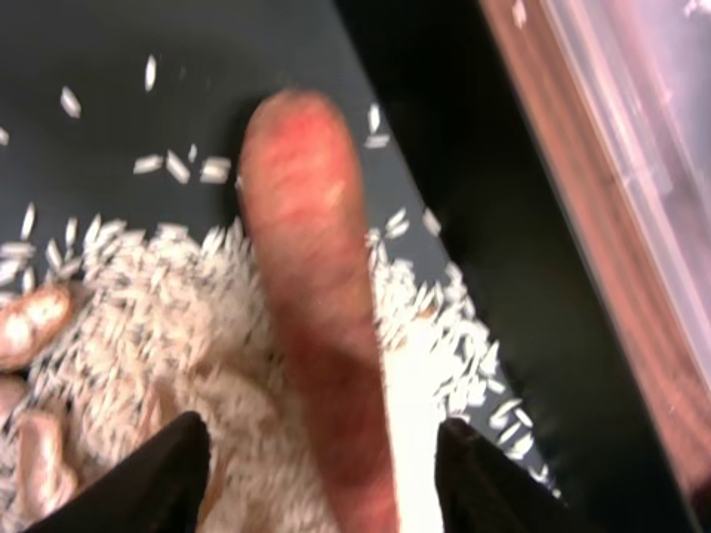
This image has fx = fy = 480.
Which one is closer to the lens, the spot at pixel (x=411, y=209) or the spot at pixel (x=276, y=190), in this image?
The spot at pixel (x=276, y=190), I think.
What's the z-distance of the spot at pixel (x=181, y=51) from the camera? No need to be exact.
Somewhere near 115 millimeters.
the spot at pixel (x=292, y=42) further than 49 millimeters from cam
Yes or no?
Yes.
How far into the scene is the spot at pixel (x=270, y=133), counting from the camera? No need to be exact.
I'd say 102 millimeters.
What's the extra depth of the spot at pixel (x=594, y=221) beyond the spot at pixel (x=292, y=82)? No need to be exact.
It's 38 millimeters deeper.
